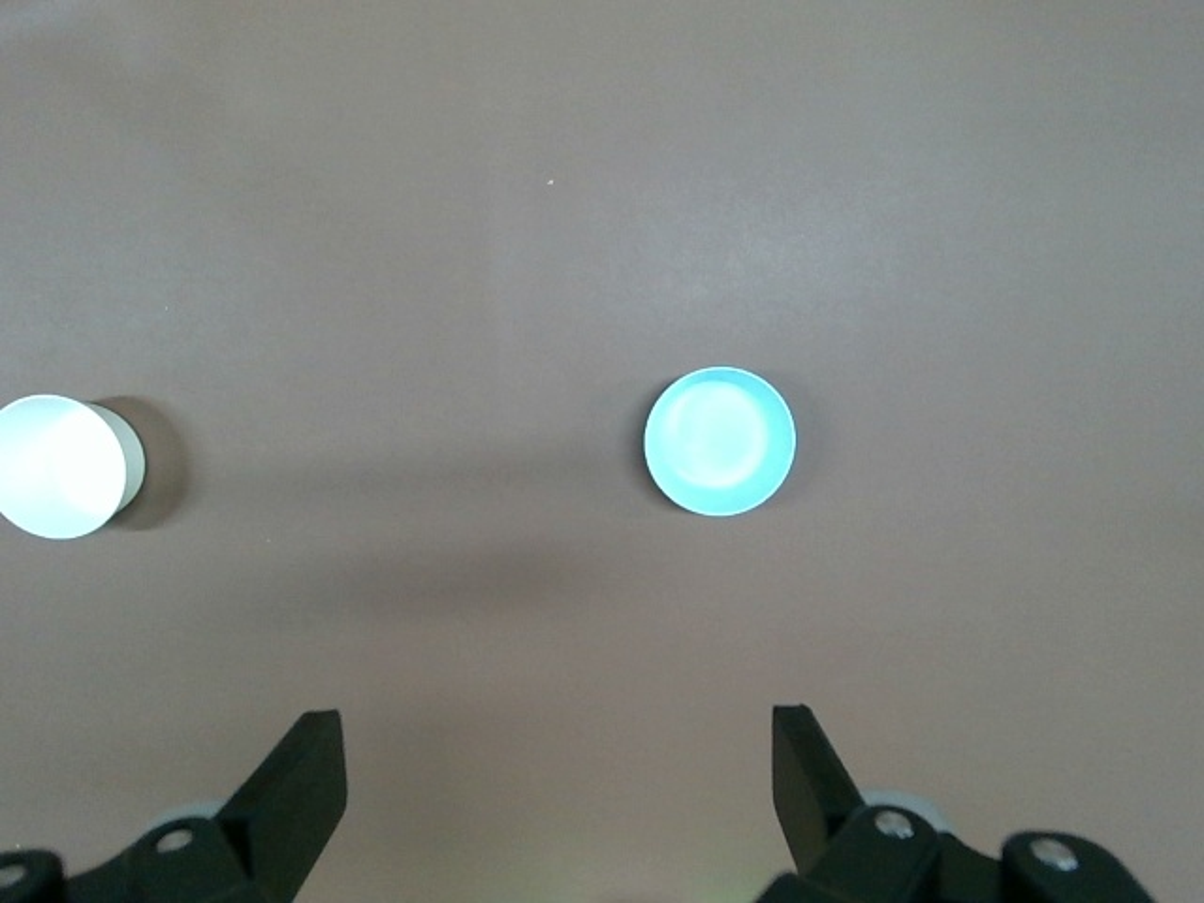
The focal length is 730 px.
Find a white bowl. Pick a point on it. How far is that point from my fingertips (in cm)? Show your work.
Where the fingertips would meet: at (558, 719), depth ≈ 16.4 cm
White bowl: at (63, 465), depth ≈ 59.2 cm
Ahead = object depth - fingertip depth = 59.2 - 16.4 = 42.8 cm
Right of the fingertips ≈ -43.6 cm
Down from the fingertips ≈ -5.1 cm
Total distance = √(ahead² + right² + down²) = √(42.8² + (-43.6)² + (-5.1)²) = 61.3 cm
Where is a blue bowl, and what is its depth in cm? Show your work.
Pixel: (719, 441)
Opposite edges: (644, 442), (796, 442)
Size in the image = 796 - 644 = 152 px
Actual size ≈ 12.3 cm
Depth = focal length · actual size / size in the image = 730 · 12.3 / 152 = 59.1 cm
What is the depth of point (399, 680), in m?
0.66
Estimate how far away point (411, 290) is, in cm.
60.5
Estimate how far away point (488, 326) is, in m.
0.61
